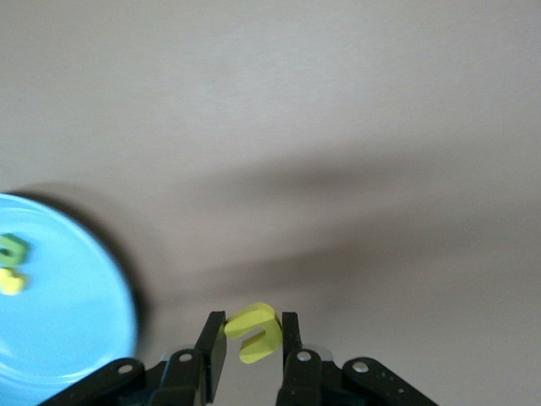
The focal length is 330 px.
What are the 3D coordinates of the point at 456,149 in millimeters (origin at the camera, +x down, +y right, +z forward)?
(-41, 130, 230)

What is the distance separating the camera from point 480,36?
21.2 cm

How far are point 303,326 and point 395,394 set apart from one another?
0.595ft

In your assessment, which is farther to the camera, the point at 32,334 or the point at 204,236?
the point at 32,334

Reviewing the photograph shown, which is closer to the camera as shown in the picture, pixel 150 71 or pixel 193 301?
pixel 150 71

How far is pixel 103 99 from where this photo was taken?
0.778 ft

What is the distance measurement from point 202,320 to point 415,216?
0.190 m

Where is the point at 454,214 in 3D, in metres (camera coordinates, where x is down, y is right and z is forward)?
(0.006, 0.134, 0.241)

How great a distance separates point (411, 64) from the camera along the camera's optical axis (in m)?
0.219

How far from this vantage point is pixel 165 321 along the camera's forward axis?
0.908 feet

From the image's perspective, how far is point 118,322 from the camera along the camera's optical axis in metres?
0.267

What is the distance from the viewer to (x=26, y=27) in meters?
0.229

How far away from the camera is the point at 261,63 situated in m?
0.225

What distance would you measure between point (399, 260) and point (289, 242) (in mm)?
86

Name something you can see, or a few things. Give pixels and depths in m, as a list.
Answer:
- blue plate (68, 338): 0.279 m

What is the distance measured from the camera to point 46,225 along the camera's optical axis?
0.836 feet

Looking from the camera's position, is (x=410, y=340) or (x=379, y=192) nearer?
(x=379, y=192)

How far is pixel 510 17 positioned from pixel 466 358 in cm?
25.3
